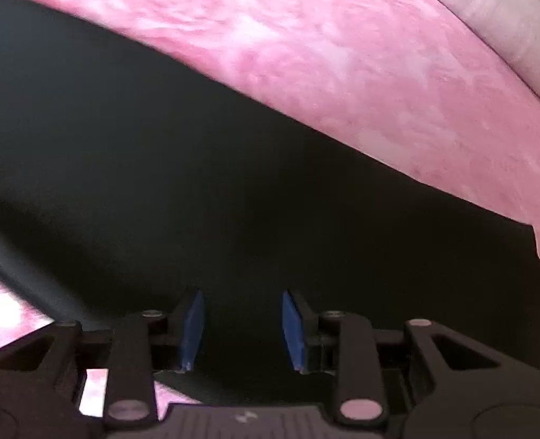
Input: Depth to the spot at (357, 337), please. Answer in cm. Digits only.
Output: 9.1
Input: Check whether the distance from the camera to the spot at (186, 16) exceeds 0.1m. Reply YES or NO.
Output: YES
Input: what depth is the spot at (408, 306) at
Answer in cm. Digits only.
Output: 26.4
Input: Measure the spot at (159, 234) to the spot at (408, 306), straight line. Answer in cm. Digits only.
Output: 17.4
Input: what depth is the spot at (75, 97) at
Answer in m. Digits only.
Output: 0.222
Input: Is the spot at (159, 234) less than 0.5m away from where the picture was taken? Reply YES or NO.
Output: YES
